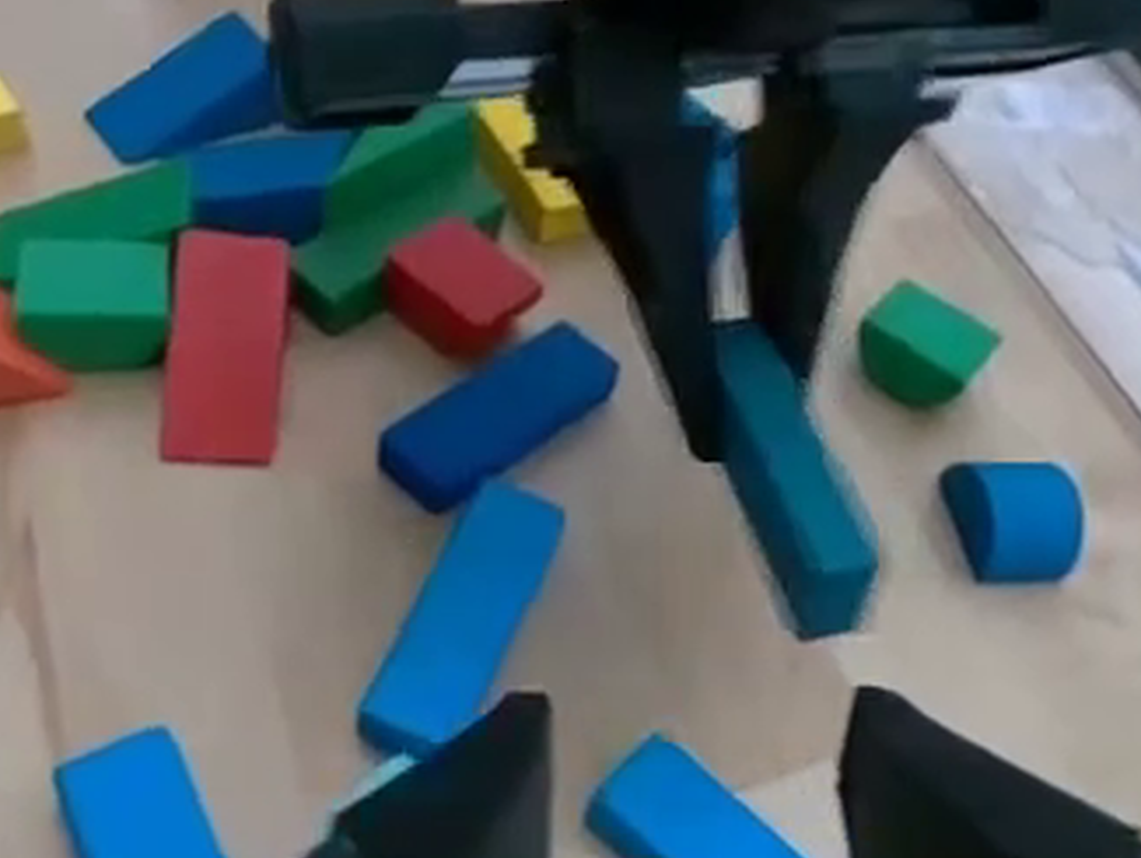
The estimated width of the bar is 2 cm.
